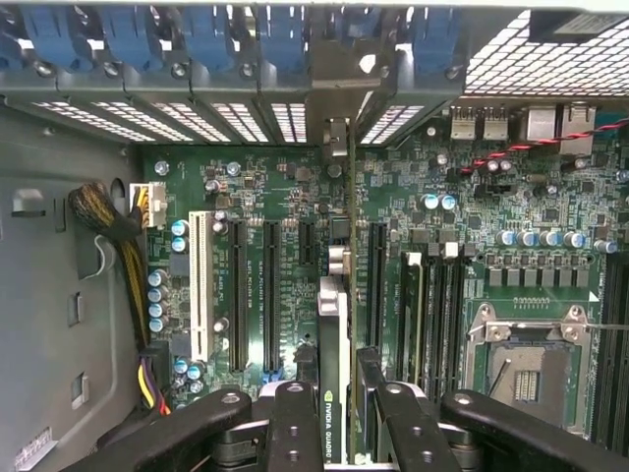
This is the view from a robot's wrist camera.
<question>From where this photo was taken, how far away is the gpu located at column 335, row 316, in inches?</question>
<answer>6.5 inches</answer>
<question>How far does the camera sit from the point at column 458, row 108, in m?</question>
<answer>0.207 metres</answer>
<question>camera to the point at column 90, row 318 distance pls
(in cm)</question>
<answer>18.6 centimetres</answer>
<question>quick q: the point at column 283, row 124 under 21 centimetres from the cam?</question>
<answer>yes</answer>
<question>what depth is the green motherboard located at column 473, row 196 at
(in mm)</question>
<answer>228 millimetres</answer>
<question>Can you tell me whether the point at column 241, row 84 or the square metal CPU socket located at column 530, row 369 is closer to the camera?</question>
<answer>the point at column 241, row 84</answer>
